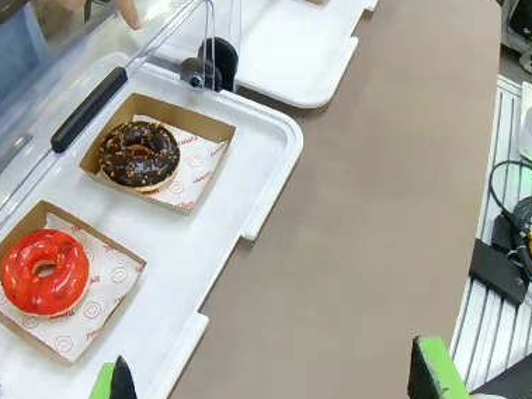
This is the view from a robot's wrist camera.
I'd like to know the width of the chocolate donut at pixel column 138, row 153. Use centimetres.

My estimate is 8.8 cm.

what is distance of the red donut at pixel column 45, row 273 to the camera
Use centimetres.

Estimated at 49.9 cm.

